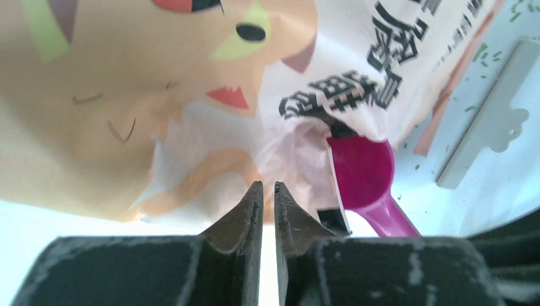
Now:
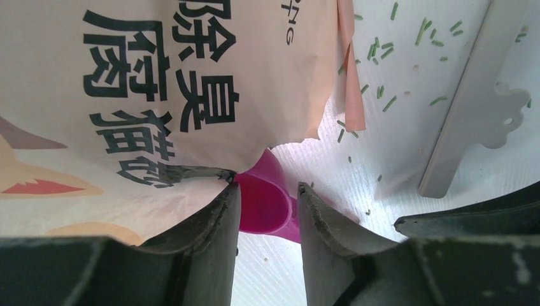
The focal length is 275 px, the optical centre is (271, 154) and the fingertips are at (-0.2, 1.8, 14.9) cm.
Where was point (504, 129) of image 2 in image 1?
[508, 137]
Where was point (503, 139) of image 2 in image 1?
[506, 146]
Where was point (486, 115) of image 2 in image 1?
[499, 125]
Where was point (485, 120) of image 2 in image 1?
[497, 129]
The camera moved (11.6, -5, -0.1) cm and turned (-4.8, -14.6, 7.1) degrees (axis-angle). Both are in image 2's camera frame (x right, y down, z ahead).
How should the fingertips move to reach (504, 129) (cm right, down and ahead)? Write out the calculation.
Same point in image 1: (508, 137)
Lens distortion: small
With the camera's turn undone = (508, 137) rotated by (4.8, 14.6, -7.1) degrees = (667, 59)
Shift in x = 667 - 504 = 163 px
Pixels from centre = 667 - 271 = 396 px
Depth = (focal length × move right - pixels from centre × move ahead) / shift = (275 × 11.6 - 396 × (-0.1)) / 163 = (3190 - (-39.6)) / 163 = 3229.6 / 163 = 19.8 cm
Right of the camera ≈ 17.0 cm
Down from the camera ≈ -1.8 cm
Offset = (right, down, depth) - fingertips = (17.0, -1.8, 19.8) - (-0.2, 1.8, 14.9) = (17.2, -3.6, 4.9) cm
Between the fingers? no
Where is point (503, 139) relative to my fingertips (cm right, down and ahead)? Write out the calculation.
Same point in image 1: (506, 146)
Lens distortion: small
With the camera's turn undone = (506, 146) rotated by (4.8, 14.6, -7.1) degrees = (664, 72)
Shift in x = 664 - 503 = 161 px
Pixels from centre = 664 - 271 = 393 px
Depth = (focal length × move right - pixels from centre × move ahead) / shift = (275 × 11.6 - 393 × (-0.1)) / 161 = (3190 - (-39.3)) / 161 = 3229.3 / 161 = 20.1 cm
Right of the camera ≈ 17.2 cm
Down from the camera ≈ -1.1 cm
Offset = (right, down, depth) - fingertips = (17.2, -1.1, 20.1) - (-0.2, 1.8, 14.9) = (17.4, -2.9, 5.2) cm
Between the fingers? no
